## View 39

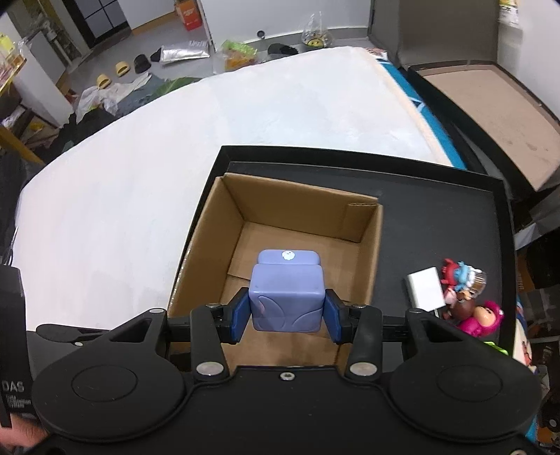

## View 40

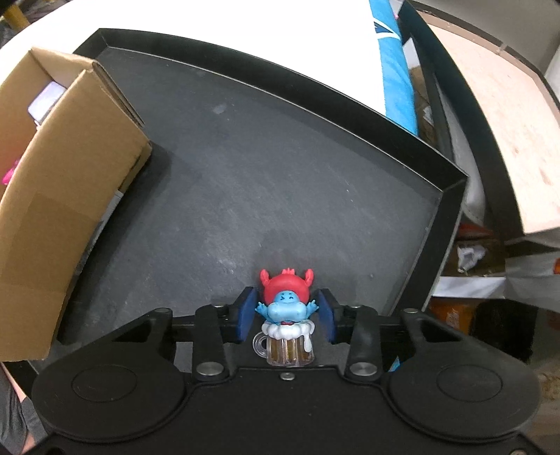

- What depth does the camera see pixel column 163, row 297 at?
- 162 millimetres.
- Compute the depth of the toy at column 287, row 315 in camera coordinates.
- 118 millimetres.
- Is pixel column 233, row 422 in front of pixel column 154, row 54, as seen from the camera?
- Yes.
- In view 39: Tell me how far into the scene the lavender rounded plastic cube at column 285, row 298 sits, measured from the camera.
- 126 millimetres.
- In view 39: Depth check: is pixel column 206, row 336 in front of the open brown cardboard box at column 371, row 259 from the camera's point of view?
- Yes.
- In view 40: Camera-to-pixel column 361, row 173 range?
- 182 millimetres.
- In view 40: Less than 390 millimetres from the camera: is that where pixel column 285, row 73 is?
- Yes.
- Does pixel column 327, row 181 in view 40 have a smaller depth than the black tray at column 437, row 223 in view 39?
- Yes.
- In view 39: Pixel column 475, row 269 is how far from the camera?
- 273 millimetres.
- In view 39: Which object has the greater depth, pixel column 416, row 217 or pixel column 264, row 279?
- Pixel column 416, row 217.
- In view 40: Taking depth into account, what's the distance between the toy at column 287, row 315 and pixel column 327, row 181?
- 101 millimetres.
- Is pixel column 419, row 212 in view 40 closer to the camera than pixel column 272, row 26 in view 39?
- Yes.
